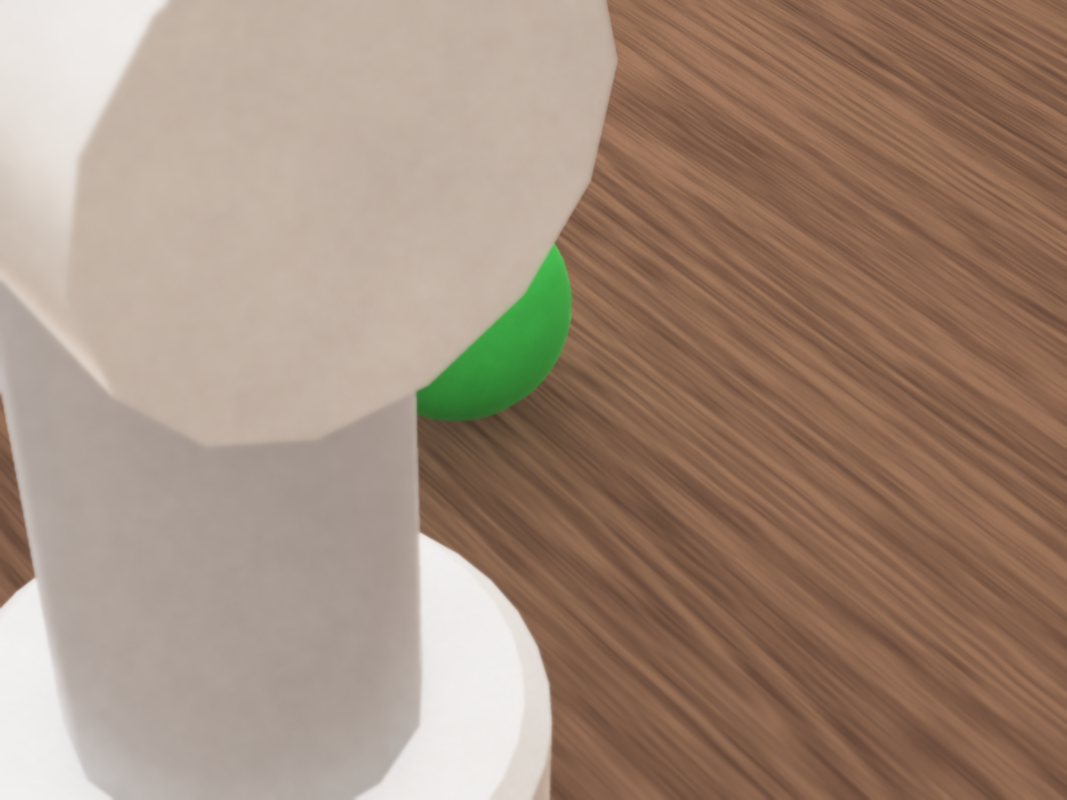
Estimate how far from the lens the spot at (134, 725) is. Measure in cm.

Roughly 30 centimeters.

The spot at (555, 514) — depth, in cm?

I'd say 41 centimeters.

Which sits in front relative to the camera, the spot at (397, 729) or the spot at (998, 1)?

Pretty sure it's the spot at (397, 729).

